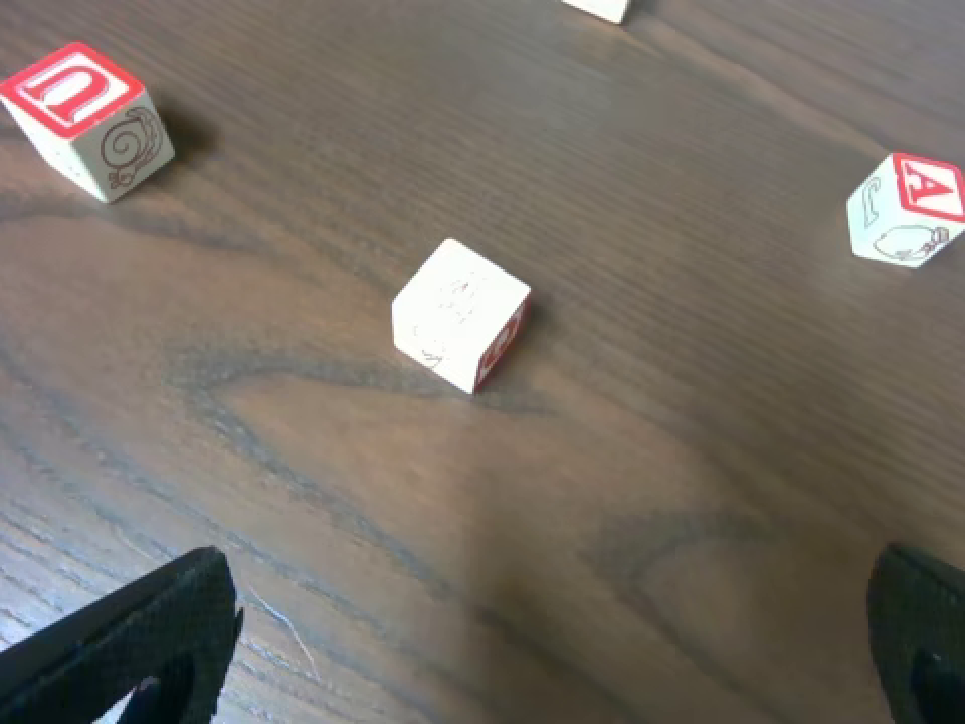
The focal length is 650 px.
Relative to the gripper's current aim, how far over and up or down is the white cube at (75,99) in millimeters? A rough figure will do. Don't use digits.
One hundred forty-one millimetres to the left and sixty-two millimetres up.

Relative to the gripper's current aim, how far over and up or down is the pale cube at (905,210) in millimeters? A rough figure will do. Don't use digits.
One hundred thirty-three millimetres to the right and twenty-two millimetres up.

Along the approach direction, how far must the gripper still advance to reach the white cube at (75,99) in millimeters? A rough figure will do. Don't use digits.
One hundred thirty-seven millimetres.

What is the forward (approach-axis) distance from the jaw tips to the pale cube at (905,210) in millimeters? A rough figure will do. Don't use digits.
One hundred sixty-nine millimetres.

